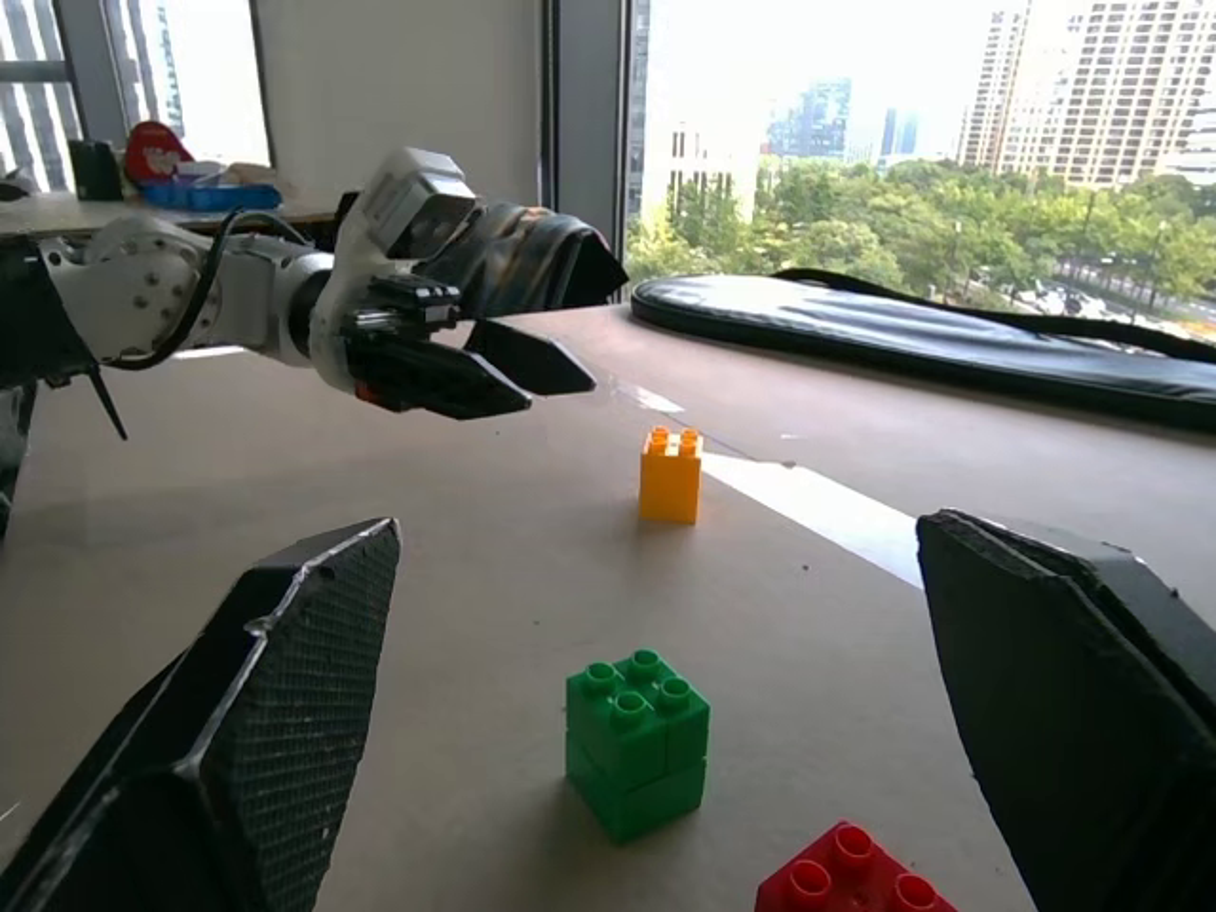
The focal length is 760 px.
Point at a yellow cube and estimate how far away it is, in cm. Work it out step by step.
Pixel: (671, 474)
Edges: (667, 523), (672, 434)
Apparent size = sqrt((672 - 667)**2 + (523 - 434)**2) = 89 px
Real size ~ 4.7 cm
Distance = focal length * real size / apparent size = 760 * 4.7 / 89 = 40.1 cm
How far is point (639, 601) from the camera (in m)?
0.330
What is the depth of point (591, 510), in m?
0.410
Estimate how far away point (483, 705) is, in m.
0.268
